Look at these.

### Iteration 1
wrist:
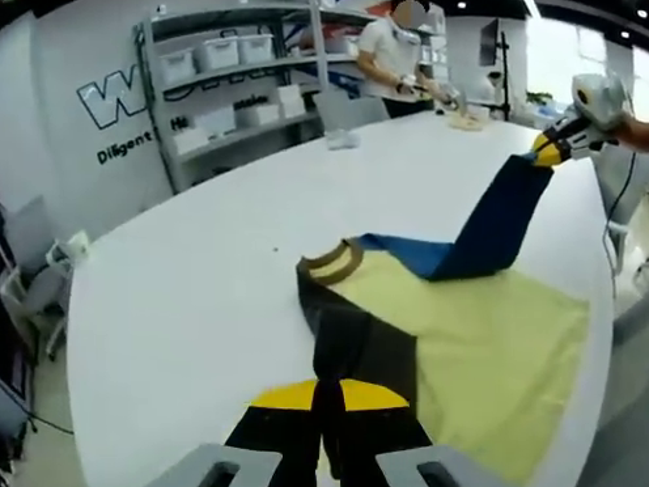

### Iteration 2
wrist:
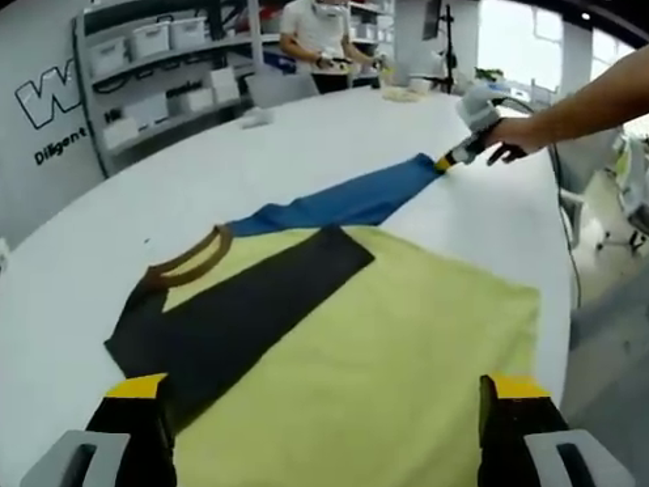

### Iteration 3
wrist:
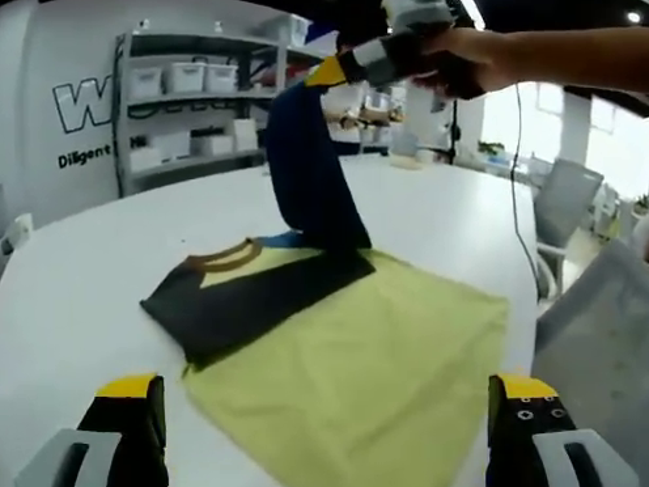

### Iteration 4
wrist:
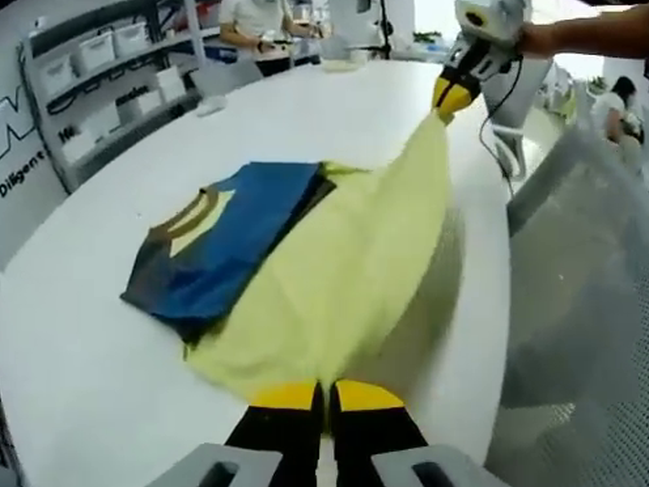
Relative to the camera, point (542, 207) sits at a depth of 29.1 cm.
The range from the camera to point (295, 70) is 152.6 cm.
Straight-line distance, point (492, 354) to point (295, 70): 182.5 cm.
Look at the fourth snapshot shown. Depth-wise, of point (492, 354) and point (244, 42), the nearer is point (492, 354).
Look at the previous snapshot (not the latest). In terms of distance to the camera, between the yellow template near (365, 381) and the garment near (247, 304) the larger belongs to the garment.
